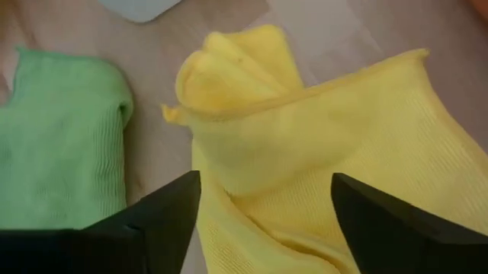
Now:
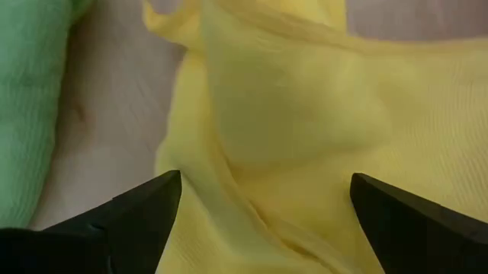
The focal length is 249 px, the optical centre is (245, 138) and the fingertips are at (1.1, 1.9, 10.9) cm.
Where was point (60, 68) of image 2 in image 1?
[122, 159]
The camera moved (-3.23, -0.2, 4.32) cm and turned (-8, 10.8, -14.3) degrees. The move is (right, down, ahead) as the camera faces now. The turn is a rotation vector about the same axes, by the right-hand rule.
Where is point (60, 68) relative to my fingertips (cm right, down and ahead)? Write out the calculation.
Same point in image 1: (122, 159)
Lens distortion: small, but the parallax is too slight for a reliable depth
Depth by eye ≈ 11.5 cm
Right of the camera = (x - centre x) · depth / focal length = (60 - 245) · 11.5 / 249 = -8.5 cm
Down from the camera = (y - centre y) · depth / focal length = (68 - 138) · 11.5 / 249 = -3.2 cm
From the fingertips = (right, down, depth) - fingertips = (-8.5, -3.2, 11.5) - (1.1, 1.9, 10.9) = (-9.6, -5.1, 0.6) cm
Between the fingers? no
